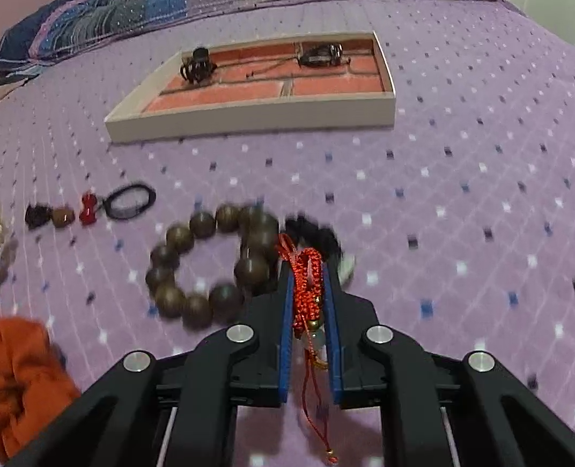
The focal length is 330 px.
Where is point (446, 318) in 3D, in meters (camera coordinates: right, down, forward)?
(0.081, 0.047, 0.155)

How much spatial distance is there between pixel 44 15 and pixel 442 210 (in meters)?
1.848

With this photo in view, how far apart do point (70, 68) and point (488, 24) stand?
3.975 feet

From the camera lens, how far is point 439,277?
6.85 inches

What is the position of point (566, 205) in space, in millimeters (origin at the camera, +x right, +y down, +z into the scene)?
(214, -13, 188)

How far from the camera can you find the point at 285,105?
29.3 centimetres

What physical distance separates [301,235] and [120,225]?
0.511ft

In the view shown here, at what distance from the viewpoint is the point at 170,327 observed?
0.182 metres

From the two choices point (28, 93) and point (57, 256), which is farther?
point (28, 93)

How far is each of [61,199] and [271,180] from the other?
0.233 meters

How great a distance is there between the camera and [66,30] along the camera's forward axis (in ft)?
3.151

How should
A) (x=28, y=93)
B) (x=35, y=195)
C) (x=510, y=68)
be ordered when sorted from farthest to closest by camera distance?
(x=28, y=93), (x=510, y=68), (x=35, y=195)

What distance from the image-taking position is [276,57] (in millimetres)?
471

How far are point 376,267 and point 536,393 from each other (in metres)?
0.119

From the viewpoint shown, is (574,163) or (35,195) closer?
(574,163)

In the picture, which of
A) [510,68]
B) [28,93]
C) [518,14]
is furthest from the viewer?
[28,93]

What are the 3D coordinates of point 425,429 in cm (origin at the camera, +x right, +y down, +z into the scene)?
(2.4, 3.6, 4.8)

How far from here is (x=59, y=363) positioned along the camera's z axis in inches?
6.14

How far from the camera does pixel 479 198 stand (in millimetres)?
213

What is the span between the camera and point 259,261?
17.6 cm

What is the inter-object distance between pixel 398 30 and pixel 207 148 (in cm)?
47.3

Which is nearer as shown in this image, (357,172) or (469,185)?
(469,185)

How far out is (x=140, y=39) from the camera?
842mm
